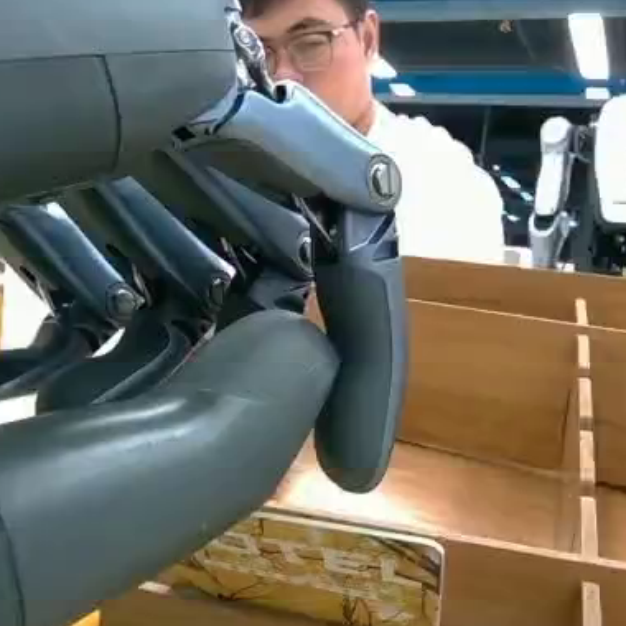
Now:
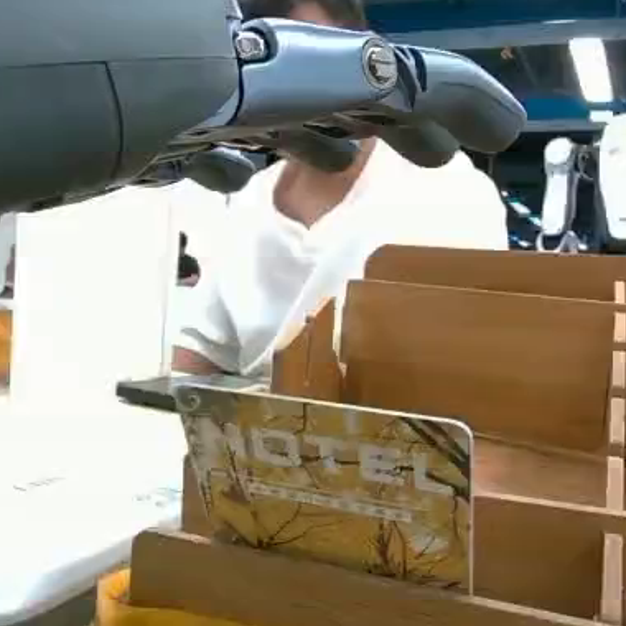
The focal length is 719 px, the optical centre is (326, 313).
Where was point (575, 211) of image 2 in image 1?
[569, 192]
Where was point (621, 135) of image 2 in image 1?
[619, 118]
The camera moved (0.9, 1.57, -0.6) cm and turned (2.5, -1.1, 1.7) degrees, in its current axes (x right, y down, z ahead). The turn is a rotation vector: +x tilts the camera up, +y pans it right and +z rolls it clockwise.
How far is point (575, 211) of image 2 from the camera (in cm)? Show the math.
In image 1: (569, 192)
Lens distortion: small
Without the rotation = (569, 192) rotated by (-2.5, 1.1, -1.7) degrees = (580, 216)
Shift in x = 580 − 575 = 5 px, too small to triangulate
Depth by eye ≈ 224.1 cm
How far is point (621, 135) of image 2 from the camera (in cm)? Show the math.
In image 1: (619, 118)
Lens distortion: small
Without the rotation = (619, 118) rotated by (-2.5, 1.1, -1.7) degrees = (626, 141)
Shift in y = 141 − 135 = 6 px, too small to triangulate
Depth by eye ≈ 200.5 cm
